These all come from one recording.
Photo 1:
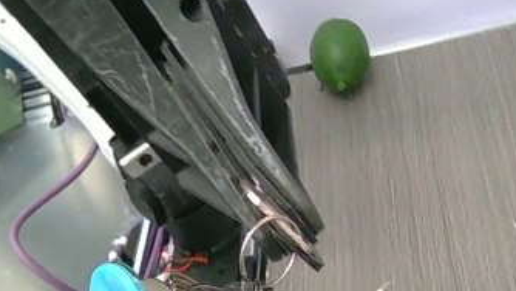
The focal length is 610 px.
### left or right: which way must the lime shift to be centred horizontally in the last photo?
left

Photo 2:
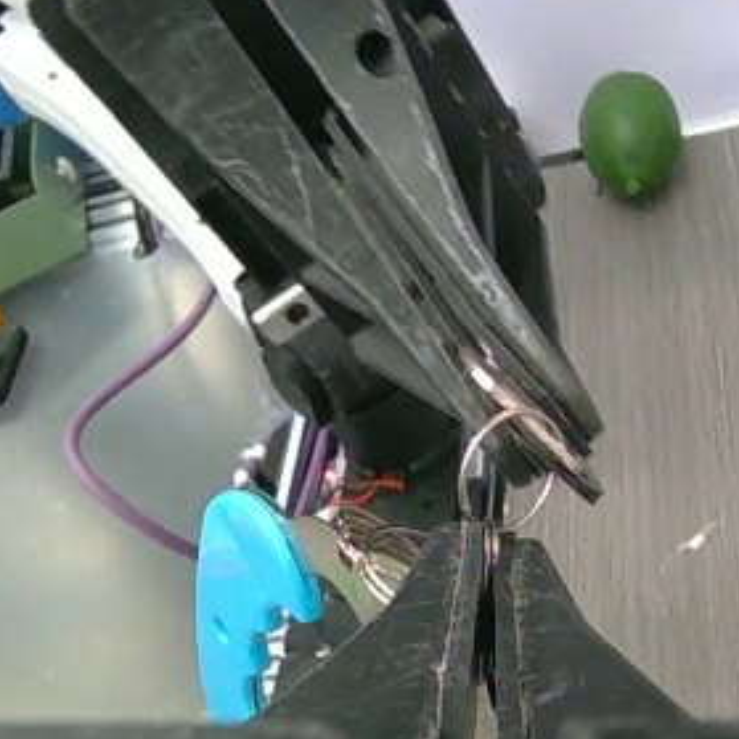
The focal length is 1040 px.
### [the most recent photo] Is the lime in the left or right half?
right

